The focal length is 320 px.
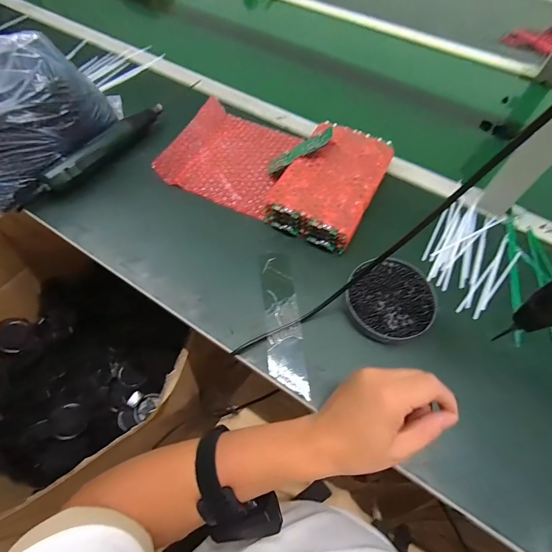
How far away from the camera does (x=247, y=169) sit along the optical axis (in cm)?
54.4

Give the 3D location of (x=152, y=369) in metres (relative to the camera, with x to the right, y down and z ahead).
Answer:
(-0.359, 0.271, 0.920)

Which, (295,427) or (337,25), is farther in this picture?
(337,25)

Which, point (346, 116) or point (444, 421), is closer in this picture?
point (444, 421)

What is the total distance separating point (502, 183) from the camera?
19.13 inches

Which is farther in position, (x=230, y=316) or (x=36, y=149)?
(x=36, y=149)

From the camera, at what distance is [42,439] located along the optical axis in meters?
0.77

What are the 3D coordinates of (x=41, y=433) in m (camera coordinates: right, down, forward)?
(-0.569, 0.381, 0.769)

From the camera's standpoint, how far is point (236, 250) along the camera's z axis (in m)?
0.48

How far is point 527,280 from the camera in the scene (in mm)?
446

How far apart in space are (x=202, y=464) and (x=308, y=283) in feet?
0.82

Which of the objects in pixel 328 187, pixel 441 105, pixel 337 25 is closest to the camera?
pixel 328 187

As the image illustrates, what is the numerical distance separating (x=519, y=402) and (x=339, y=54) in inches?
34.97

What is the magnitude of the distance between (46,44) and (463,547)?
97.6cm

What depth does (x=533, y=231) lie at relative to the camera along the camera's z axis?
491mm

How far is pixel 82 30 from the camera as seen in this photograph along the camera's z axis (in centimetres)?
75.8

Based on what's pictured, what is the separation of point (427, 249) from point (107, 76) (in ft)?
2.39

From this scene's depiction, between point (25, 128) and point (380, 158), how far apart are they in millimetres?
530

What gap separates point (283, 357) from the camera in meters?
0.39

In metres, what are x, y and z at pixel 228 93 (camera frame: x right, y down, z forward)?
(-0.097, -0.371, 0.644)

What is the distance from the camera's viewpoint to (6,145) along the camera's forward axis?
45.4cm

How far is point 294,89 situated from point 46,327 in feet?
2.88

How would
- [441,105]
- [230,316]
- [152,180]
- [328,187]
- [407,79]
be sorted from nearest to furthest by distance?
1. [230,316]
2. [328,187]
3. [152,180]
4. [441,105]
5. [407,79]
